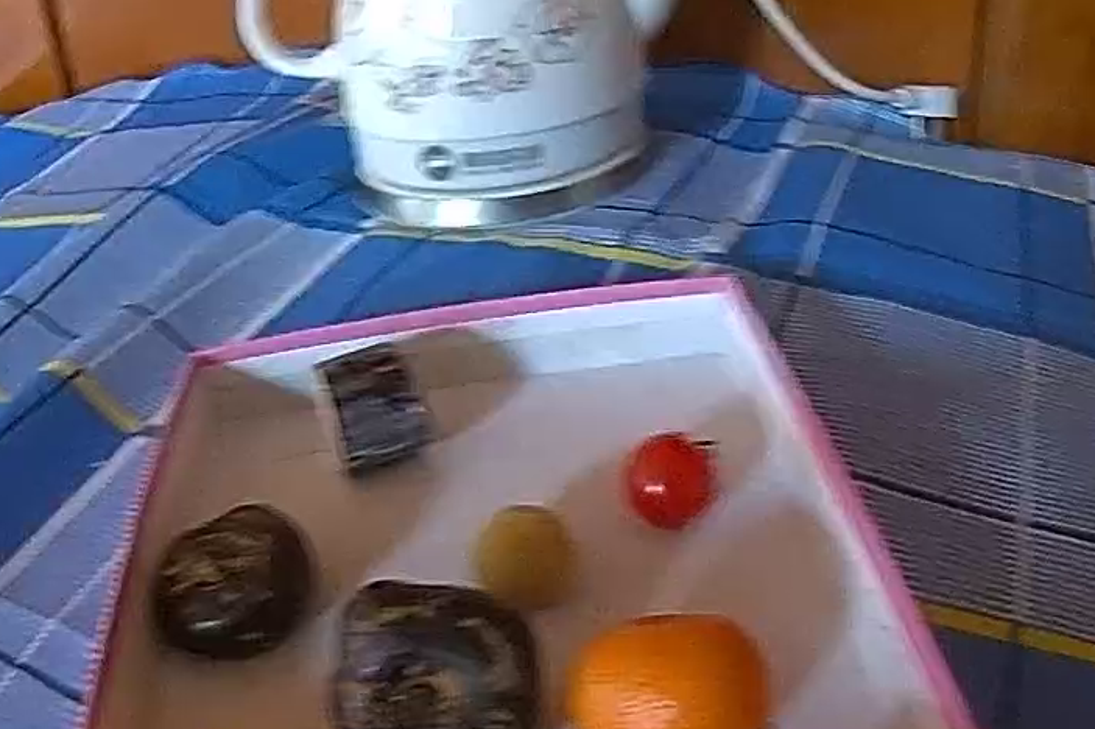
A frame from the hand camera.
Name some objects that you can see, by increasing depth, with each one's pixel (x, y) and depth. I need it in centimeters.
dark brown round object: [234, 584], 22.5 cm
yellow fruit: [524, 556], 23.7 cm
red cherry tomato: [668, 480], 25.5 cm

